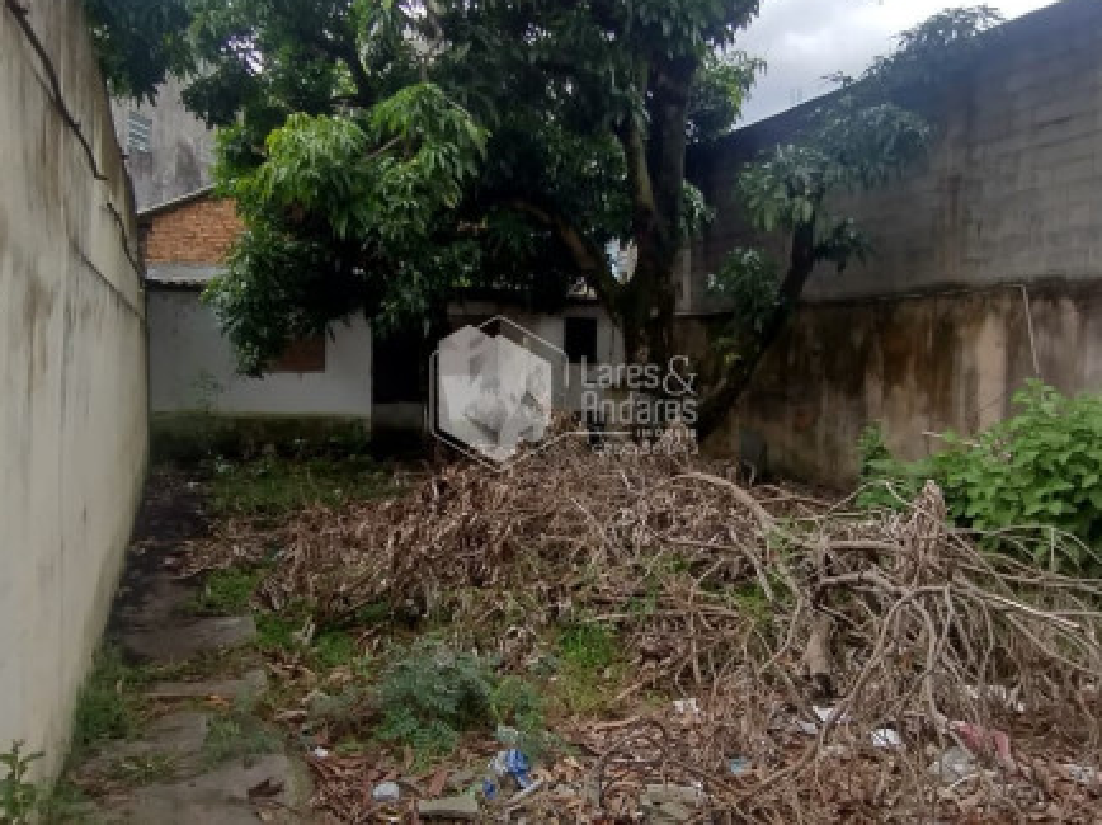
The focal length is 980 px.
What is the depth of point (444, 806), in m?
2.877
